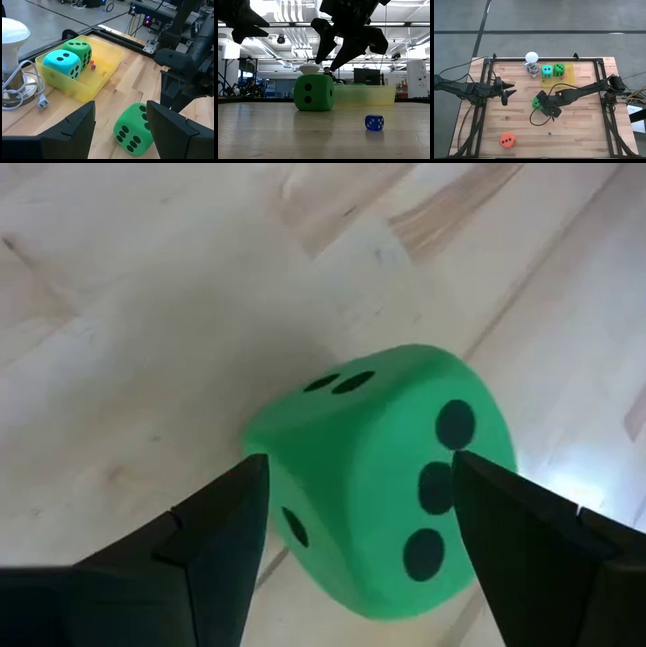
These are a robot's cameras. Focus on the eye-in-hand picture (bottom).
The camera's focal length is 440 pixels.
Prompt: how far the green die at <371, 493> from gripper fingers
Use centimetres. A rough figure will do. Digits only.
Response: 2

